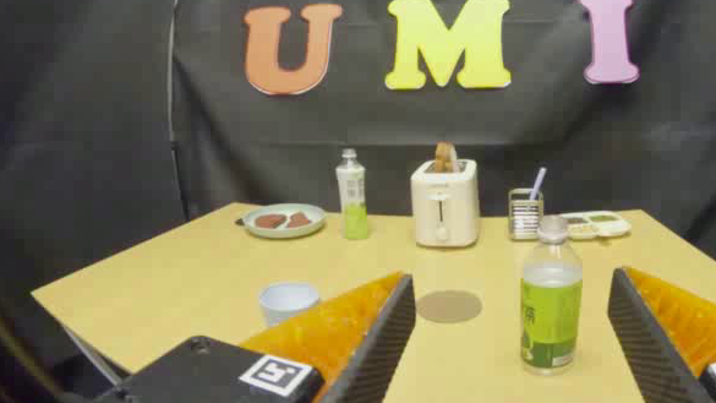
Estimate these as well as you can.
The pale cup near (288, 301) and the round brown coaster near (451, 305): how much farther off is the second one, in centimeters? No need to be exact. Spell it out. Thirteen centimetres.
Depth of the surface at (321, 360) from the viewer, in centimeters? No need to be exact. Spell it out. Eleven centimetres.
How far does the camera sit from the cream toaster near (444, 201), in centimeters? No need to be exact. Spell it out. Seventy-six centimetres.
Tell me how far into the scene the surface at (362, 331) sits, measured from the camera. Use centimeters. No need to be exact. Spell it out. Twelve centimetres.
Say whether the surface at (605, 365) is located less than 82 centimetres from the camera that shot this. Yes.
